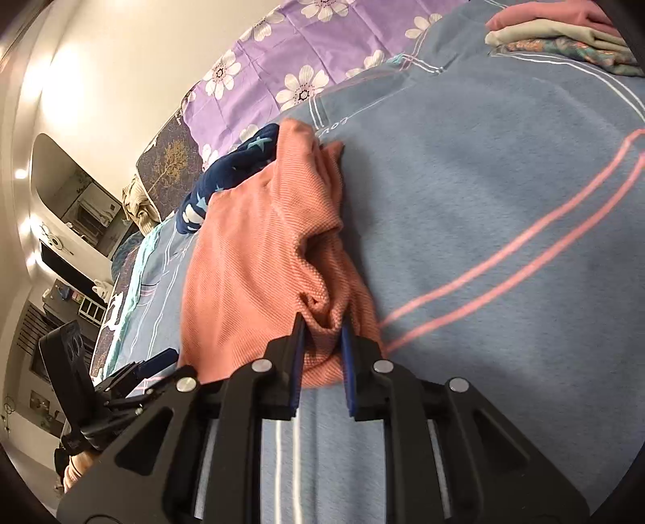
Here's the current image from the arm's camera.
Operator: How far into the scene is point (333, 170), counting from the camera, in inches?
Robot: Around 8.5 inches
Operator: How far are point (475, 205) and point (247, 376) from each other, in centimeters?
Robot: Around 13.6 centimeters
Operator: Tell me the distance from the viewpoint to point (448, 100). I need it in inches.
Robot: Around 6.9 inches
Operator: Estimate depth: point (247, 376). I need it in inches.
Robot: Around 2.9 inches
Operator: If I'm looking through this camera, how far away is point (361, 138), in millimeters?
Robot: Around 235 millimeters
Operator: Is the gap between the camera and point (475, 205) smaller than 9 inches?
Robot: Yep
